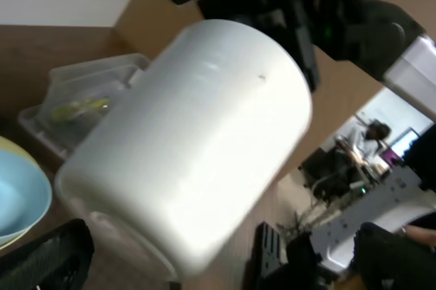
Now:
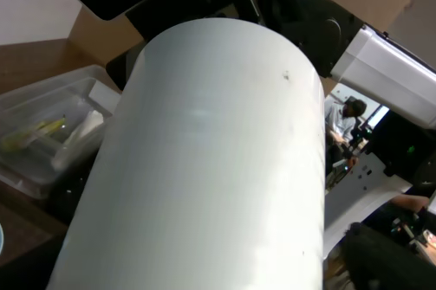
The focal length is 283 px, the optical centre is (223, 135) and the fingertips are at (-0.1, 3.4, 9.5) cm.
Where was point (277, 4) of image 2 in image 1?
[342, 7]
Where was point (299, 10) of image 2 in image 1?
[364, 14]
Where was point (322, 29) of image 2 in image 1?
[385, 32]
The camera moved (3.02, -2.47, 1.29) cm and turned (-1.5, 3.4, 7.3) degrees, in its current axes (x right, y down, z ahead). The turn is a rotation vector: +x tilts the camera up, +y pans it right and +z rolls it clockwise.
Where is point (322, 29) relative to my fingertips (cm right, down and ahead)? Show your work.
Match in image 1: (385, 32)
Lens distortion: small, but the point shifts too little to triangulate reliably
Depth: about 22.8 cm
Right of the camera: about 8.0 cm
Down from the camera: about -8.7 cm
Offset = (right, down, depth) - fingertips = (8.0, -8.7, 22.8) - (-0.1, 3.4, 9.5) = (8.1, -12.1, 13.3) cm
Between the fingers? no
